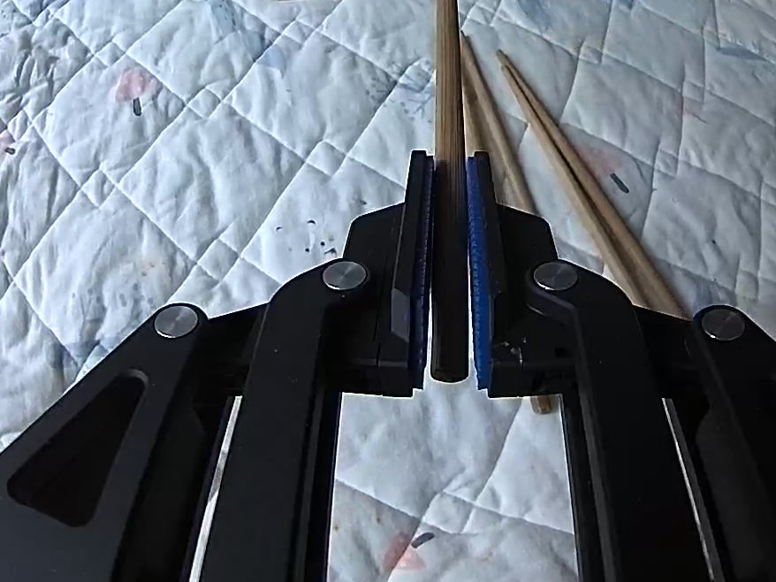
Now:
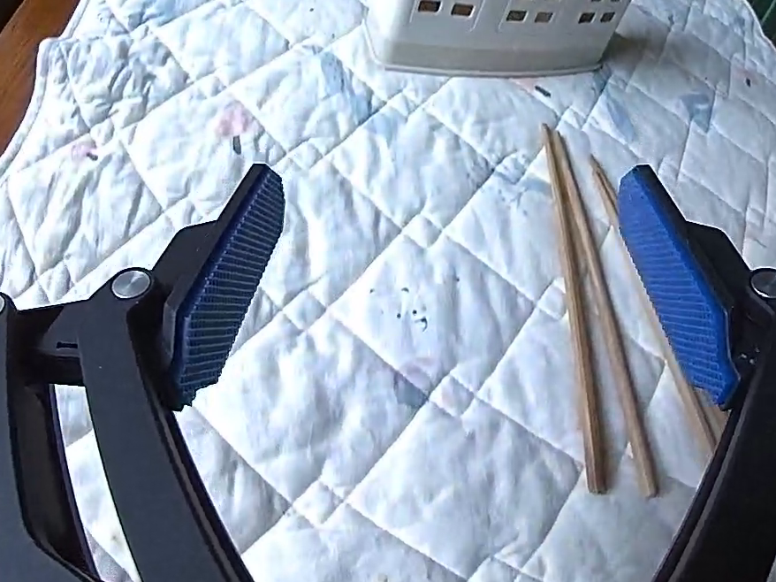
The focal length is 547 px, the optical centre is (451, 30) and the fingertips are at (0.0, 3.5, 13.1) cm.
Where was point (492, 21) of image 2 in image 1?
out of view
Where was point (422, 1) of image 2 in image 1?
out of view
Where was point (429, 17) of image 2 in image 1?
out of view
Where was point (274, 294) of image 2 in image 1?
[187, 249]
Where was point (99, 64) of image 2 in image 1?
[4, 59]
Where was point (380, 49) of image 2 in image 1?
out of view
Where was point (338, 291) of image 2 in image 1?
[247, 234]
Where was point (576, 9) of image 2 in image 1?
out of view
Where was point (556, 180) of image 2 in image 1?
[462, 82]
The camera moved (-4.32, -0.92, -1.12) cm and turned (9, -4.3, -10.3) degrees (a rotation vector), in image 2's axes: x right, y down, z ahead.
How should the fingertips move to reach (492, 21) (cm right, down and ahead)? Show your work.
In image 1: out of view, so can't triangulate
Depth by eye ≈ 36.2 cm
Right of the camera = (x - centre x) * depth / focal length = (492 - 451) * 36.2 / 547 = 2.7 cm
Down from the camera = (y - centre y) * depth / focal length = (21 - 30) * 36.2 / 547 = -0.6 cm
Offset = (right, down, depth) - fingertips = (2.7, -0.6, 36.2) - (0.0, 3.5, 13.1) = (2.7, -4.1, 23.1) cm
Between the fingers? no
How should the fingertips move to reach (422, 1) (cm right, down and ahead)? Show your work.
In image 1: out of view, so can't triangulate
Depth by eye ≈ 34.2 cm
Right of the camera = (x - centre x) * depth / focal length = (422 - 451) * 34.2 / 547 = -1.8 cm
Down from the camera = (y - centre y) * depth / focal length = (1 - 30) * 34.2 / 547 = -1.8 cm
Offset = (right, down, depth) - fingertips = (-1.8, -1.8, 34.2) - (0.0, 3.5, 13.1) = (-1.8, -5.3, 21.1) cm
Between the fingers? no
